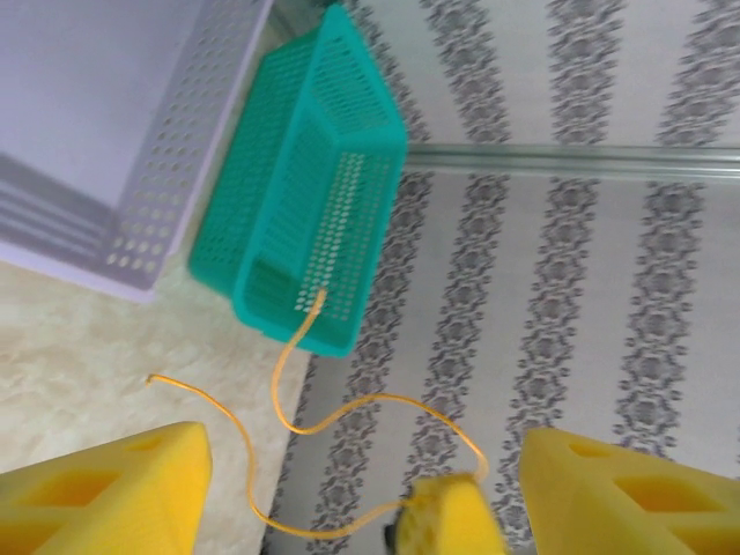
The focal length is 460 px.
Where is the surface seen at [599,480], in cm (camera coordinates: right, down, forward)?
(3.6, 3.0, 6.8)

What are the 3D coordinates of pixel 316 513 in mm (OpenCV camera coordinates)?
(-75, 378, 734)

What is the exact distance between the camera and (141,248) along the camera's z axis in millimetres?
369

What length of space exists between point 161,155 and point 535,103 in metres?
0.494

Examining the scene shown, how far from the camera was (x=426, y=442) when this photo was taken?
69.8 centimetres

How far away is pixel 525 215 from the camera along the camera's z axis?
72.9 cm

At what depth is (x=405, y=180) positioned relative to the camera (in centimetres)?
83.5

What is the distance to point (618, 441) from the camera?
59.9 centimetres

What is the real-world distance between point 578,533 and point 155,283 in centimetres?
34.1

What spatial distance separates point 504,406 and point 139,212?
546mm

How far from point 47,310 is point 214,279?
5.40 inches

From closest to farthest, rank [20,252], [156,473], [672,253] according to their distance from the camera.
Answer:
1. [156,473]
2. [20,252]
3. [672,253]

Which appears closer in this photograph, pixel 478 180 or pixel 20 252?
pixel 20 252

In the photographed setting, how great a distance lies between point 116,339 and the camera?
415 mm

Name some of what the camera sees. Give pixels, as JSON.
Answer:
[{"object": "yellow cable", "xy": [347, 407]}]

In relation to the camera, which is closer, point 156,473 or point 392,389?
point 156,473

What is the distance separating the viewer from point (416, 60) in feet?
1.980

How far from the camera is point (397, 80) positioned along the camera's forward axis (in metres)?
0.652
